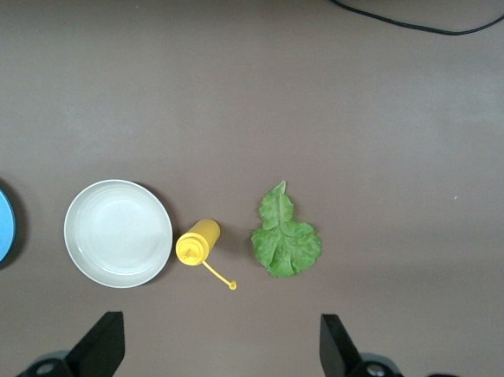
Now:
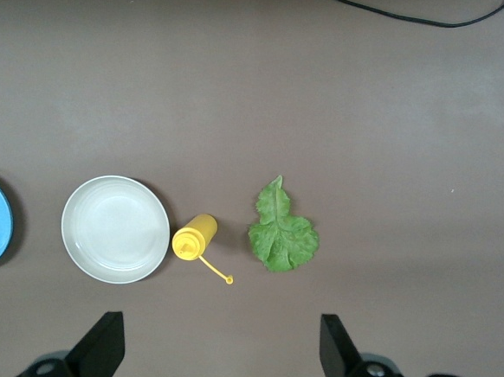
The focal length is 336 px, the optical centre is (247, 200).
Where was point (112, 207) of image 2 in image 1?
[115, 211]
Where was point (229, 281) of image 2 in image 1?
[233, 287]
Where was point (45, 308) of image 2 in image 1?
[46, 311]
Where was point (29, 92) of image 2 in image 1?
[34, 96]
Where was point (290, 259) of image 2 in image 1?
[293, 265]
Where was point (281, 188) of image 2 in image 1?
[285, 194]
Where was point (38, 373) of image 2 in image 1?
on the gripper
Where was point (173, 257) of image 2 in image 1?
[176, 262]
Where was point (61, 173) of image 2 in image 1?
[64, 176]
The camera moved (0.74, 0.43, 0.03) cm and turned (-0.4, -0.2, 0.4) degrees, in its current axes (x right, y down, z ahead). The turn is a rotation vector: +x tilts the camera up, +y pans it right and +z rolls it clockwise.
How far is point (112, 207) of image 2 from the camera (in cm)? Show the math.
Same point in image 1: (115, 211)
Lens distortion: small
Without the rotation = (115, 211) rotated by (0.4, 0.2, -0.4) degrees = (116, 210)
Parallax in x = 116 - 112 = 4 px, too small to triangulate
Depth: about 61.5 cm
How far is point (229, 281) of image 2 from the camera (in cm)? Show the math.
Same point in image 1: (233, 287)
Lens distortion: small
Without the rotation = (233, 287) rotated by (0.4, 0.2, -0.4) degrees = (235, 285)
Parallax in x = 235 - 229 = 6 px, too small to triangulate
Depth: about 57.2 cm
